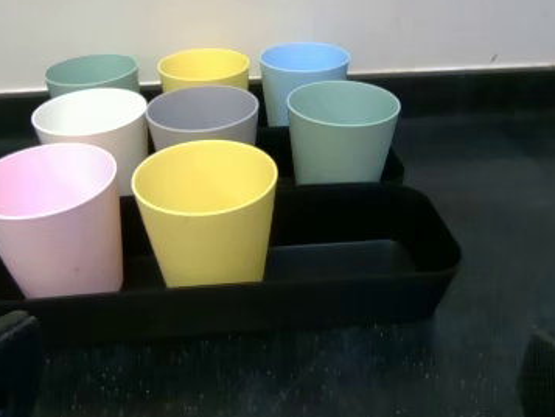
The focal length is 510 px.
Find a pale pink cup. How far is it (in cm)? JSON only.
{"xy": [42, 195], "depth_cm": 29.9}
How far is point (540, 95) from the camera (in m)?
0.511
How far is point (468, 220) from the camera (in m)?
0.373
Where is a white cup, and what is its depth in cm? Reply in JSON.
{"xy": [95, 117], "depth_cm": 36.6}
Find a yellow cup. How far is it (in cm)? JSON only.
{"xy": [205, 181], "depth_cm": 30.5}
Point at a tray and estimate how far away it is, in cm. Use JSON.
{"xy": [364, 249], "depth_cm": 34.5}
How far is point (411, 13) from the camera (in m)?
0.475
